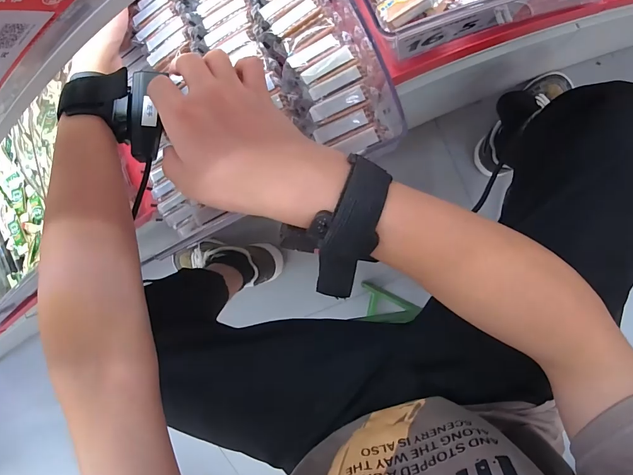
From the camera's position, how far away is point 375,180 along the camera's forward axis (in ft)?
0.663

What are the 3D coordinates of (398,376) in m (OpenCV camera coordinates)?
(0.079, 0.135, 0.354)

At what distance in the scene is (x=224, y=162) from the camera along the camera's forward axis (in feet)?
0.662

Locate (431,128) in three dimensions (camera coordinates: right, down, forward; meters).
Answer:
(0.212, -0.206, 0.683)

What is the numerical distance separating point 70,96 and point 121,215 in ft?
0.330

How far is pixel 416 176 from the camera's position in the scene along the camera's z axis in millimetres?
680

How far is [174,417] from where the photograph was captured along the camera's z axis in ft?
1.247

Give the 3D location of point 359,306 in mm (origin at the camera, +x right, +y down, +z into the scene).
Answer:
(84, 137, 756)

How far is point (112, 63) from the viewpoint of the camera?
25.5 cm

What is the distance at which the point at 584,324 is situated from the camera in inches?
7.53

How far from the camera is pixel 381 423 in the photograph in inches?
11.81

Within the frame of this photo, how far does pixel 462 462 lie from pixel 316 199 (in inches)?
8.06

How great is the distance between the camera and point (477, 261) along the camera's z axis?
0.199 meters

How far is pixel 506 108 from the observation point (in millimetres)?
492

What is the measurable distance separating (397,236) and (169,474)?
19.1 centimetres
